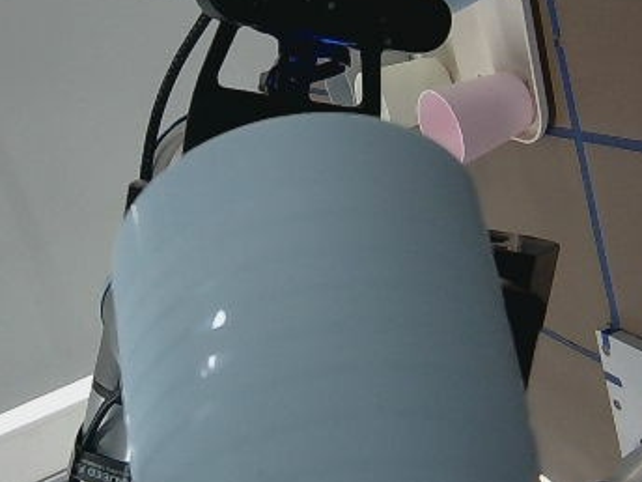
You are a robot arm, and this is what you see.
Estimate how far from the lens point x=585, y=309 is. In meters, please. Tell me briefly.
From the viewpoint of this photo, point x=585, y=309 is 0.866 m away.
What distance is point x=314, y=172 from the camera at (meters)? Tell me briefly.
From the viewpoint of this photo, point x=314, y=172 is 0.159 m away.
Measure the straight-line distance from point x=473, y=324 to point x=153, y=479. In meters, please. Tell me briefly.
Going straight from point x=473, y=324 to point x=153, y=479 covers 0.062 m.
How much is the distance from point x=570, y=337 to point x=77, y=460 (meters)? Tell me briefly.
Taking depth into account, point x=570, y=337 and point x=77, y=460 are 0.547 m apart.
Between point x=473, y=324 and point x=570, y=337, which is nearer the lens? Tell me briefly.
Comparing point x=570, y=337 with point x=473, y=324, the nearer to the camera is point x=473, y=324.
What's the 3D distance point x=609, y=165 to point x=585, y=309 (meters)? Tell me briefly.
The estimated distance from point x=585, y=309 to point x=609, y=165 is 0.184 m.
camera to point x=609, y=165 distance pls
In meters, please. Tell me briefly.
From the viewpoint of this photo, point x=609, y=165 is 0.736 m away.
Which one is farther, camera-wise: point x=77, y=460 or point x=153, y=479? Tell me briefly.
Seen from the camera, of point x=77, y=460 and point x=153, y=479 the further one is point x=77, y=460.
